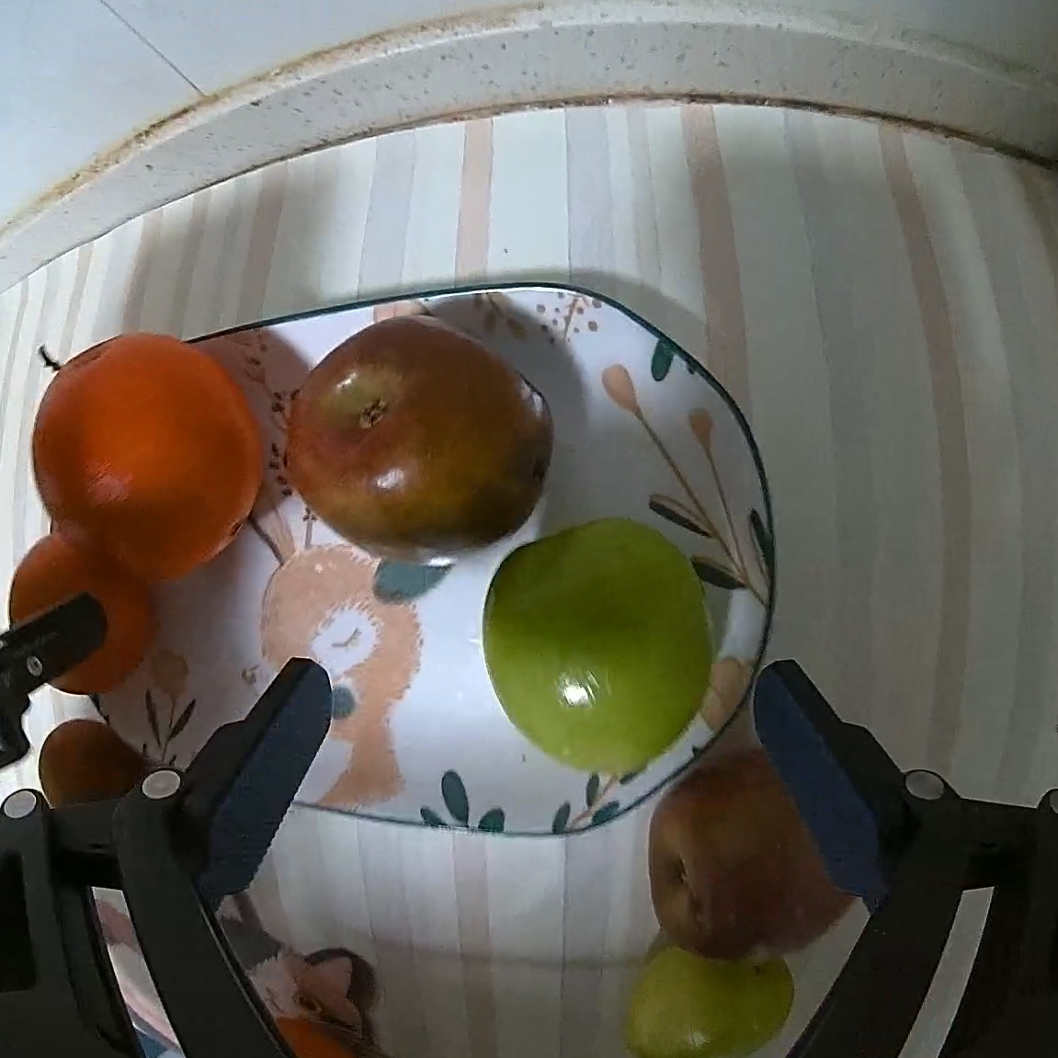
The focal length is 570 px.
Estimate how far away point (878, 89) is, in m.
0.15
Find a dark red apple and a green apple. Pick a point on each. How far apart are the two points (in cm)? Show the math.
Dark red apple: pixel (418, 442), depth ≈ 11.6 cm
Green apple: pixel (597, 645), depth ≈ 11.3 cm
Difference across the image ≈ 5.6 cm
Depth difference = 11.6 - 11.3 = 0.3 cm
Straight-line distance = sqrt(difference across the image^2 + depth difference^2) = sqrt(5.6^2 + 0.3^2) = 5.6 cm
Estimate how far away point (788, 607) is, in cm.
16.0
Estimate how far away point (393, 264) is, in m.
0.19
